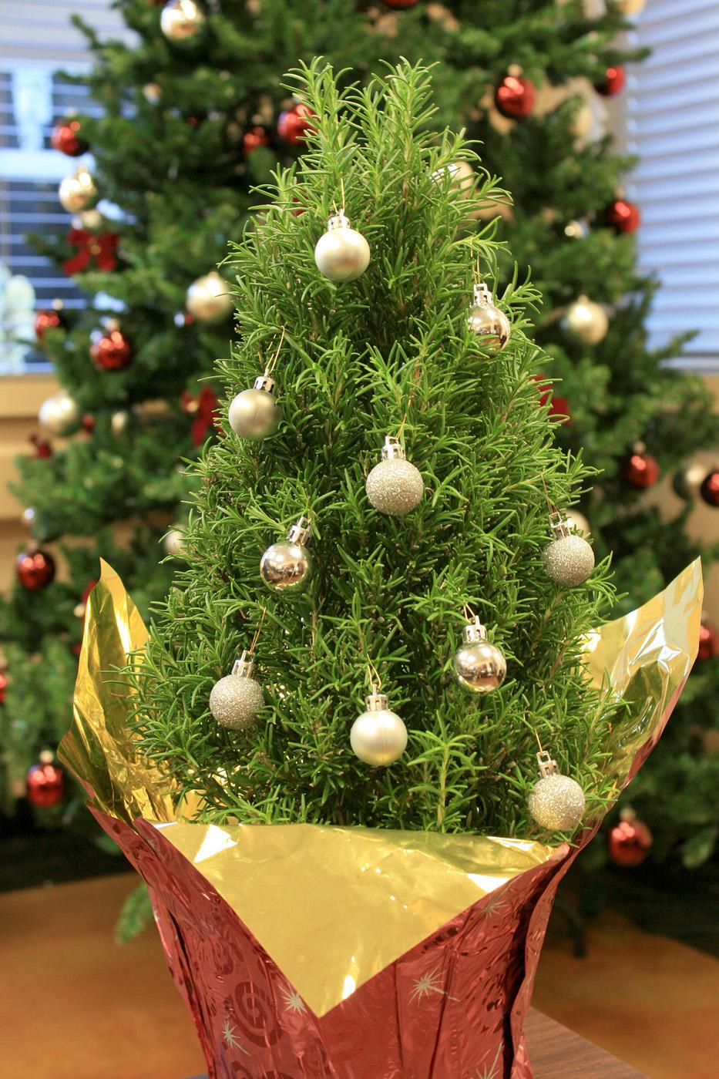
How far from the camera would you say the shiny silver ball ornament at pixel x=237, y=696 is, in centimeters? Roughly 98.2 centimeters from the viewpoint.
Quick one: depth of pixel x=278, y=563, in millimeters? It's roughly 961 millimeters from the lens.
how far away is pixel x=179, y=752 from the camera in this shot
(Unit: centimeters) Looks like 102.3 centimeters.
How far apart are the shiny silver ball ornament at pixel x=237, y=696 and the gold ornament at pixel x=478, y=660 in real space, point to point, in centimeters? It comes to 14.1 centimeters.
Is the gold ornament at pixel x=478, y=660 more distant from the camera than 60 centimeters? yes
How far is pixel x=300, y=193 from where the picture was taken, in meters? Roughly 1.029 meters.
